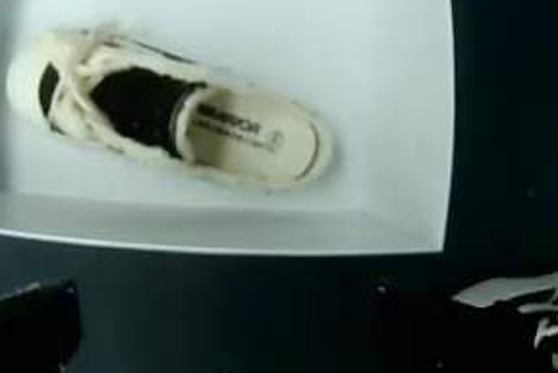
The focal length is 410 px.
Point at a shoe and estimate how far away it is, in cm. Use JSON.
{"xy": [99, 87], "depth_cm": 27.9}
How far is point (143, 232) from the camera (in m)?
0.23
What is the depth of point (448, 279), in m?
0.35
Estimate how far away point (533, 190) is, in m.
0.35
